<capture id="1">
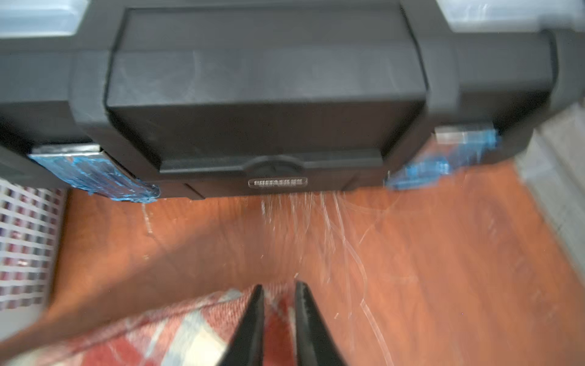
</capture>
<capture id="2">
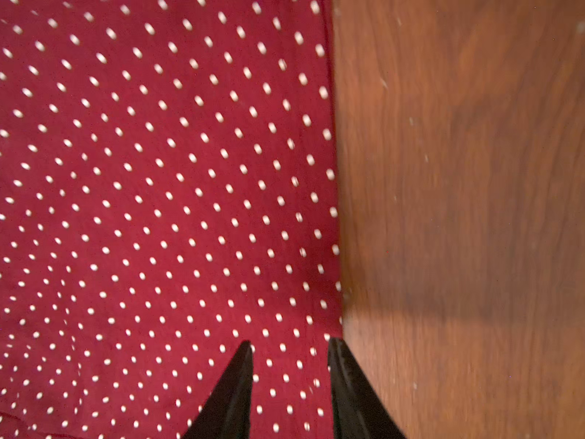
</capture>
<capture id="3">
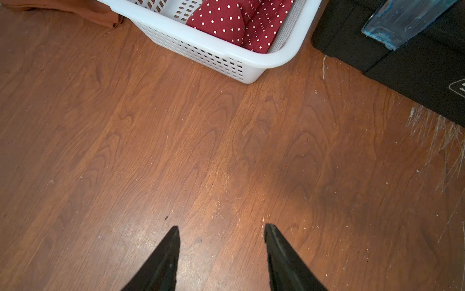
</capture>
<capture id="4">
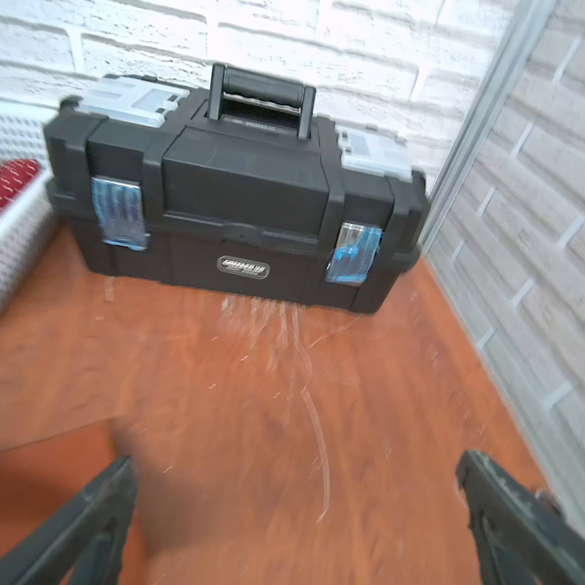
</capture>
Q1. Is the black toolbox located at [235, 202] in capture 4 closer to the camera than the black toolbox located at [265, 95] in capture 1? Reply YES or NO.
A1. NO

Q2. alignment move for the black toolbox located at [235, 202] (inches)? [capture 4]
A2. 3.0 to the left and 0.4 up

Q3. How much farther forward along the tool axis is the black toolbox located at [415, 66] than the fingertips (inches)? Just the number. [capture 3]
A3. 6.3

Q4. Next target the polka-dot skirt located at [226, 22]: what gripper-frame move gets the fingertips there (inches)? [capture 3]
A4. 0.2 to the left, 5.0 up and 8.1 forward

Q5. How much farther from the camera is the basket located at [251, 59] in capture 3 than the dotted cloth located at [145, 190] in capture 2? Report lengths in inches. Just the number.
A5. 0.9

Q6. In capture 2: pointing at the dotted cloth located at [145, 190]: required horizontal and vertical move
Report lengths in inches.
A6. 3.4 to the left and 1.6 up

